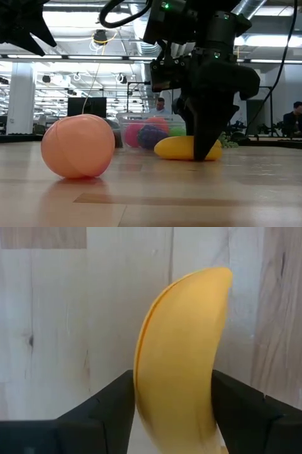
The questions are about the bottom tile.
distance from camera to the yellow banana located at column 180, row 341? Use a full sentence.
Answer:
The yellow banana located at column 180, row 341 sits 8.6 cm from the camera.
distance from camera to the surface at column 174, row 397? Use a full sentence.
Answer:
The surface at column 174, row 397 sits 9.0 cm from the camera.
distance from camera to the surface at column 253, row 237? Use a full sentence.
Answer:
The surface at column 253, row 237 sits 9.1 cm from the camera.
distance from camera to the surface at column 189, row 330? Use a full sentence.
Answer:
The surface at column 189, row 330 sits 8.5 cm from the camera.
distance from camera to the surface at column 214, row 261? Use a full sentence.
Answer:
The surface at column 214, row 261 sits 9.4 cm from the camera.
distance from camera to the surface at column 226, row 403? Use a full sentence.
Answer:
The surface at column 226, row 403 sits 8.2 cm from the camera.
